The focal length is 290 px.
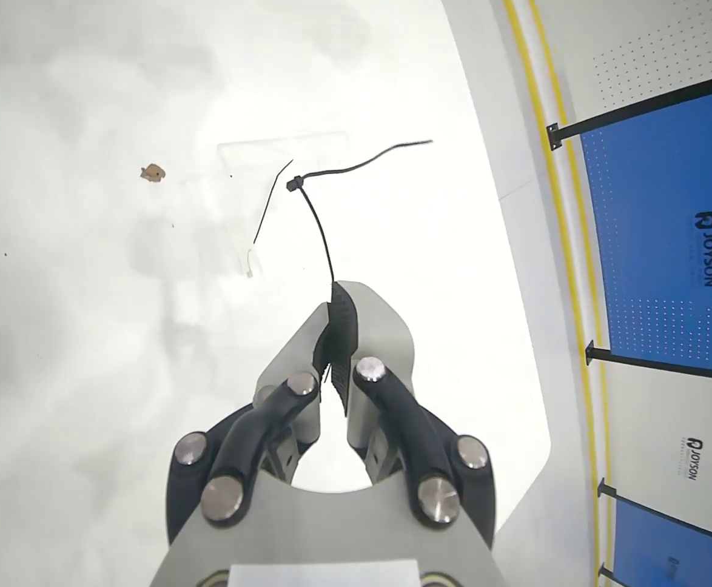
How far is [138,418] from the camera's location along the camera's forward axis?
191 millimetres

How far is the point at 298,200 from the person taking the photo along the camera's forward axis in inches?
9.62

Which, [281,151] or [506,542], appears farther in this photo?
[506,542]

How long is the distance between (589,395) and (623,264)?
108.7 centimetres

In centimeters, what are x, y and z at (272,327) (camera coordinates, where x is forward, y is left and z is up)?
(23.9, 6.9, -2.6)

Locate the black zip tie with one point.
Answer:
(316, 220)

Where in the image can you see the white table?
(82, 361)

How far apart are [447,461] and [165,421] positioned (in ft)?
0.685

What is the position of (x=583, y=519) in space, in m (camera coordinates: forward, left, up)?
(2.348, -1.811, -1.806)

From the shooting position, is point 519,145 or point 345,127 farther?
point 519,145

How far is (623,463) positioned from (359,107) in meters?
3.627

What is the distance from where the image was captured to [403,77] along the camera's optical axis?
0.957 feet

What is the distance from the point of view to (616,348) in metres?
1.929

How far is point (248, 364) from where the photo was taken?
0.755 feet

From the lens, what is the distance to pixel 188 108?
0.632ft

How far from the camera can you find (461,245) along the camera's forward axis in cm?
35.5

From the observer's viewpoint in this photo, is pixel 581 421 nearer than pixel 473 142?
No

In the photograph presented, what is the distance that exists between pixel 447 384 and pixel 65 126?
1.333 ft

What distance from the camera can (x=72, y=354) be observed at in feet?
0.551
